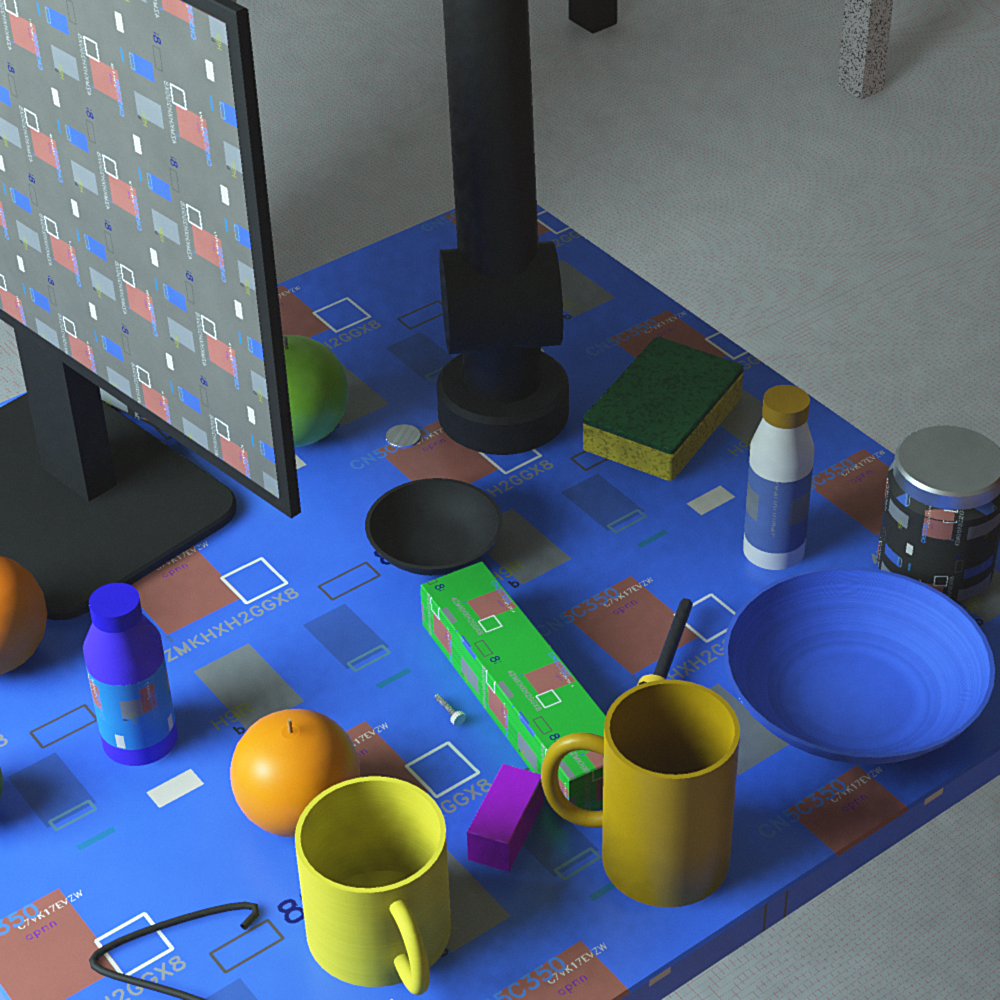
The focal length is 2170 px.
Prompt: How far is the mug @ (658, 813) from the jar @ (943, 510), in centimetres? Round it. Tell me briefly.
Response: The mug @ (658, 813) and the jar @ (943, 510) are 32cm apart.

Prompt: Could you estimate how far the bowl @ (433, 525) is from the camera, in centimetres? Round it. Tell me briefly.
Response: The z-distance from the camera to the bowl @ (433, 525) is 151cm.

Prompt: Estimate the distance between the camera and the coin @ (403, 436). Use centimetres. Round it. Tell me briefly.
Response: The distance between the lens and the coin @ (403, 436) is 159cm.

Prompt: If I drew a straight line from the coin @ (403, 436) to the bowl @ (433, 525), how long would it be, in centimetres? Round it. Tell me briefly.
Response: From the coin @ (403, 436) to the bowl @ (433, 525) it is 10cm.

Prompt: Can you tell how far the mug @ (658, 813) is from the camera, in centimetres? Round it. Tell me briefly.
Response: The camera is separated from the mug @ (658, 813) by 121cm.

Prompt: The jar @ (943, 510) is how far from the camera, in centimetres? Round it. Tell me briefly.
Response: Along the camera's viewing axis, the jar @ (943, 510) is 140cm out.

